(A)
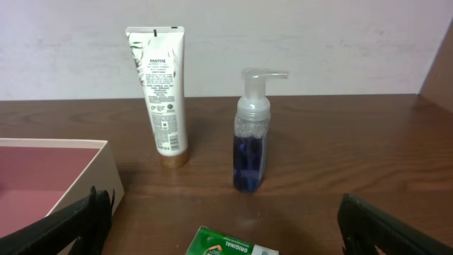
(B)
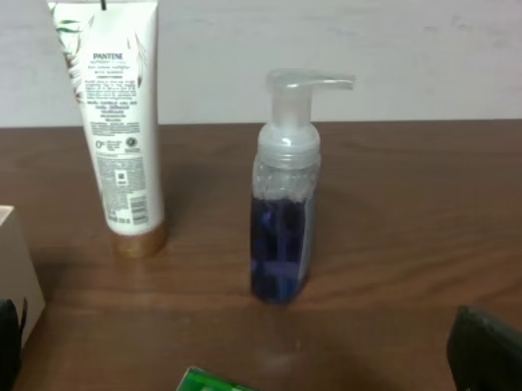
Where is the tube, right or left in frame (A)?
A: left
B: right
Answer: A
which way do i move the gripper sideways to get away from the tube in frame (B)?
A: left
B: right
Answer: B
